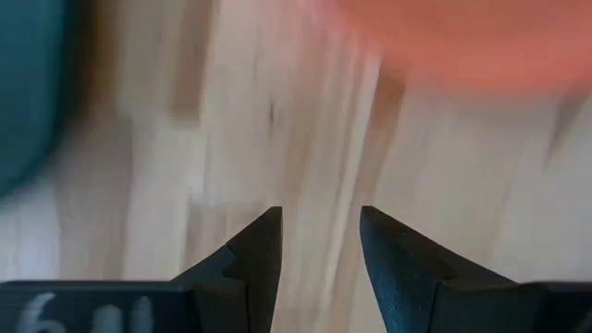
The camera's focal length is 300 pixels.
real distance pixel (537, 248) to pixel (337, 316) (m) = 0.128
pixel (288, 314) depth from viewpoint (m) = 0.180
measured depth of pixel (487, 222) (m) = 0.174
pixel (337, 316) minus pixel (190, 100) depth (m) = 0.028
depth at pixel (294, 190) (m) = 0.165
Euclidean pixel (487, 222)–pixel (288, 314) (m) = 0.130
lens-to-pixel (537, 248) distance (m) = 0.178
